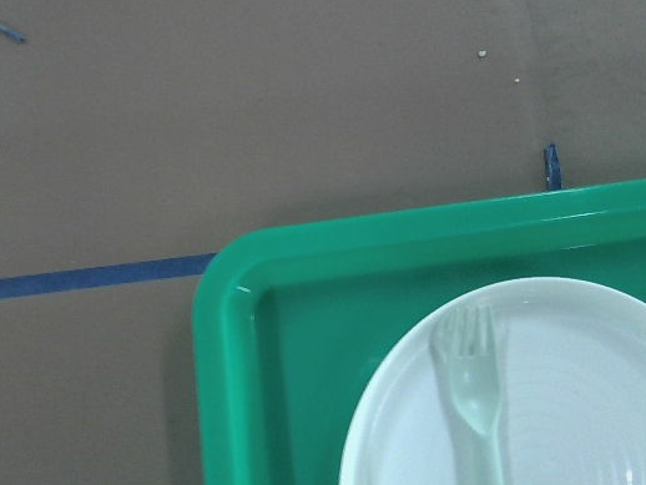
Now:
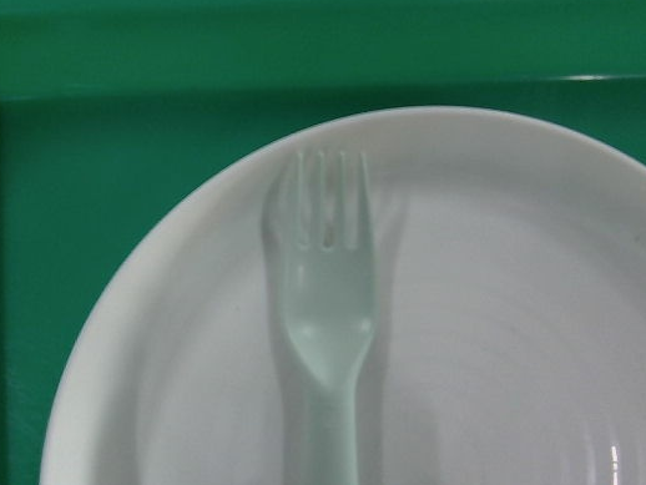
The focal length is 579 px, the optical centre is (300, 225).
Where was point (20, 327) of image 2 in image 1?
[295, 416]
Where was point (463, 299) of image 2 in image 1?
[544, 378]
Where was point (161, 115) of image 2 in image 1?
[360, 286]
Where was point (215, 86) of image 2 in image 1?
[390, 268]
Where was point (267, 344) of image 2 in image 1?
[441, 413]
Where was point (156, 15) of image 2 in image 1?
[377, 246]
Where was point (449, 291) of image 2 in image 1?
[535, 373]
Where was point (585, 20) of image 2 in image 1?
[591, 224]
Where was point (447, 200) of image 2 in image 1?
[528, 322]
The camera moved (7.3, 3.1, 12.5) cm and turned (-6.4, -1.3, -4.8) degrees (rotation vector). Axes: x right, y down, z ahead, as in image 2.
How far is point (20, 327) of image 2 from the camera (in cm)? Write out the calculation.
In image 1: (295, 416)
Lens distortion: small
Without the rotation = (295, 416) rotated by (6.4, 1.3, 4.8) degrees = (295, 346)
Shift in x = 295 - 20 = 275 px
Pixels from centre = 295 - 300 = -5 px
Depth = (focal length * move right - pixels from centre * move ahead) / shift = (579 * 7.3 - (-5) * 12.5) / 275 = (4226.7 - (-62.5)) / 275 = 4289.2 / 275 = 15.6 cm
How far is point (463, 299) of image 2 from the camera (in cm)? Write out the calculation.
In image 1: (544, 378)
Lens distortion: small
Without the rotation = (544, 378) rotated by (6.4, 1.3, 4.8) degrees = (543, 332)
Shift in x = 543 - 463 = 80 px
Pixels from centre = 543 - 300 = 243 px
Depth = (focal length * move right - pixels from centre * move ahead) / shift = (579 * 7.3 - 243 * 12.5) / 80 = (4226.7 - 3037.5) / 80 = 1189.2 / 80 = 14.9 cm
